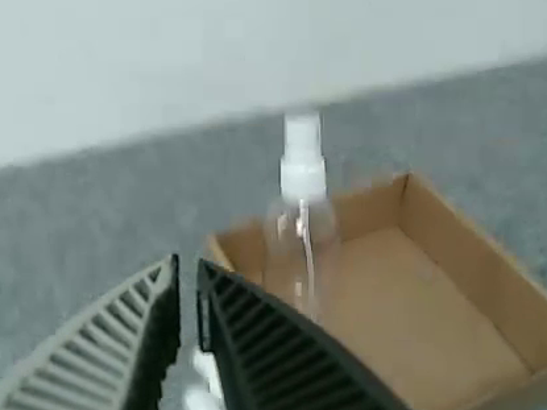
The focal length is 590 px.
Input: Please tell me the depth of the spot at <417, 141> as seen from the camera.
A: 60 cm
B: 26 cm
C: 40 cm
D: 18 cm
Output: A
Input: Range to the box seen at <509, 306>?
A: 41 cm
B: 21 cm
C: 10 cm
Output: A
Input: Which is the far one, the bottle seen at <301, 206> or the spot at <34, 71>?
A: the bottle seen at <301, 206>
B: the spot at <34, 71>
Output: B
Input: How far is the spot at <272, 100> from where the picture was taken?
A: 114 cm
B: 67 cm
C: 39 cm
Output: B
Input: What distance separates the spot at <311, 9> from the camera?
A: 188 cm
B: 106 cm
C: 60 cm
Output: C
